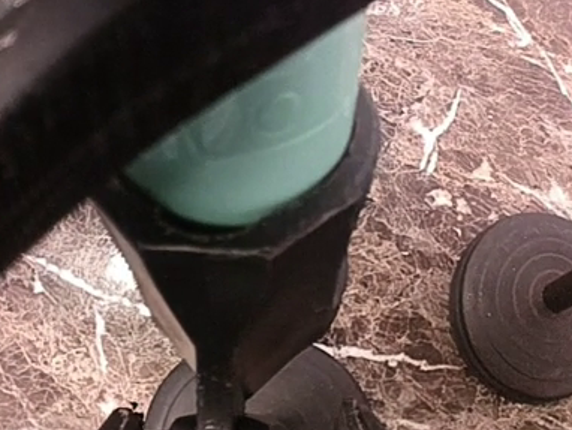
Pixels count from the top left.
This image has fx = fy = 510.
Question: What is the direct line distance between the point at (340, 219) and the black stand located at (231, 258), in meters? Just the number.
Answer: 0.015

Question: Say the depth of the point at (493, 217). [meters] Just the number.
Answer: 0.292

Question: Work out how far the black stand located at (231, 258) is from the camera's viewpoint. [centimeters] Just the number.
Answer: 5.9

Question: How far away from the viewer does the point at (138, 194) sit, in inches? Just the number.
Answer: 2.4

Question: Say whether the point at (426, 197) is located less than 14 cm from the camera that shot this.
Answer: Nope

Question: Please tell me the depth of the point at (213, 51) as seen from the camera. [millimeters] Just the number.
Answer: 29

